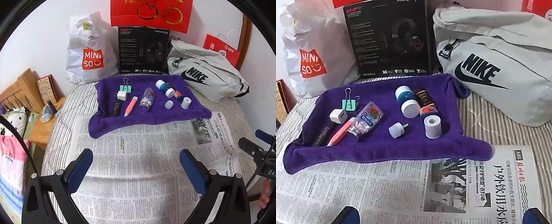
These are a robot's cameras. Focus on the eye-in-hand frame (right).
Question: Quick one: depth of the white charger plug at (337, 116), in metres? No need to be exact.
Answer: 0.41 m

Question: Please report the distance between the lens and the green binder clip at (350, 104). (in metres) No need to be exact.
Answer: 0.45 m

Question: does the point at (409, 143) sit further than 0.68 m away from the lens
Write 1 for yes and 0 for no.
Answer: 0

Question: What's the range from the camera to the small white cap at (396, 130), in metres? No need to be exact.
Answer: 0.35 m

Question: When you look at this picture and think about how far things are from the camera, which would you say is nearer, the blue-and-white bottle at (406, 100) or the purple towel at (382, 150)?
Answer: the purple towel

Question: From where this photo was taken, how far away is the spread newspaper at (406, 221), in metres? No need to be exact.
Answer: 0.23 m

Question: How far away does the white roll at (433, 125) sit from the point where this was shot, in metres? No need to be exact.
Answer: 0.32 m

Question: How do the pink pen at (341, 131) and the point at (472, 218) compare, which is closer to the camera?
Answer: the point at (472, 218)

